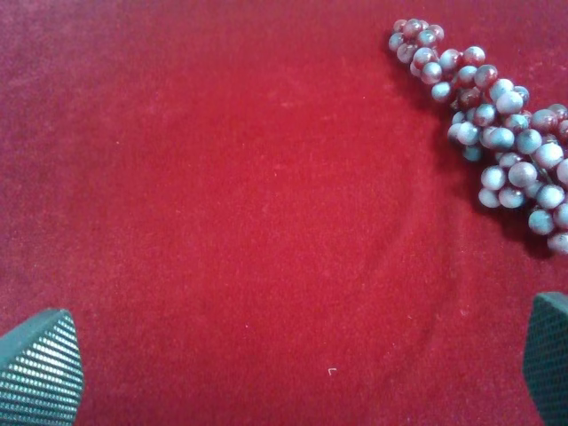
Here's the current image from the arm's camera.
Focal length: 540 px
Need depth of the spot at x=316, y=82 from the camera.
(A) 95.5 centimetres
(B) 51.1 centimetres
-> (B) 51.1 centimetres
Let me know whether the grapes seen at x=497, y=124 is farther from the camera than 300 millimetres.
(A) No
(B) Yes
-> (B) Yes
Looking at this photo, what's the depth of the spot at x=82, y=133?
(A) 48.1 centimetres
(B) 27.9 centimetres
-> (A) 48.1 centimetres
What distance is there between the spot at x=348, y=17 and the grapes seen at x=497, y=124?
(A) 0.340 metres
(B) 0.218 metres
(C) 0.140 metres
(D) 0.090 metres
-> (B) 0.218 metres
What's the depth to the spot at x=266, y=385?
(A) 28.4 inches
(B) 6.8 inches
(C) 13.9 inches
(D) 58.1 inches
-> (C) 13.9 inches
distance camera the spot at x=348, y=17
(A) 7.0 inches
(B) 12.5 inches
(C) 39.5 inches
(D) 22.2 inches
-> (D) 22.2 inches
